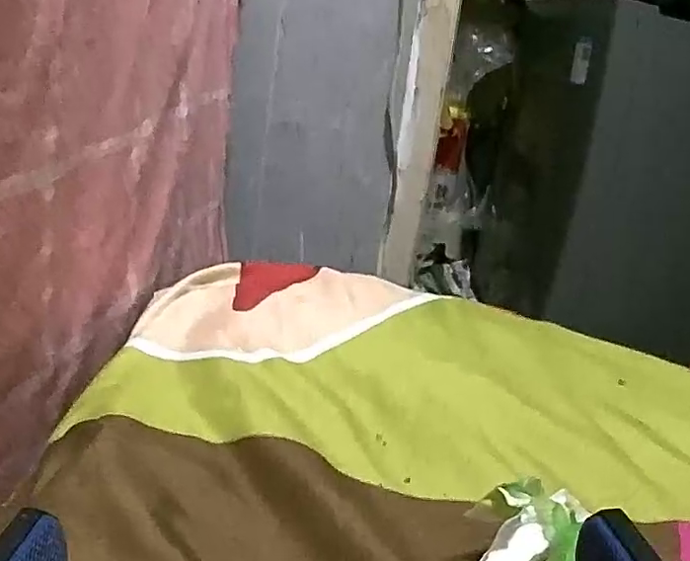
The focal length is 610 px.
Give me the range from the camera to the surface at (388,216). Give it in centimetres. Roughly 75.5 cm from the viewpoint.
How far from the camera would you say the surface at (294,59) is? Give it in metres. Depth: 0.674 m.
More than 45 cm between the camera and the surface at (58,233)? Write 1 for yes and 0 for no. 0
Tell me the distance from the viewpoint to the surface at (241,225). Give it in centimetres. Roughly 74.9 cm.
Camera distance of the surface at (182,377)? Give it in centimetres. The camera is 28.0 cm from the surface at (182,377).
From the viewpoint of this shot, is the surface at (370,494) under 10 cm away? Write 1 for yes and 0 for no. 0
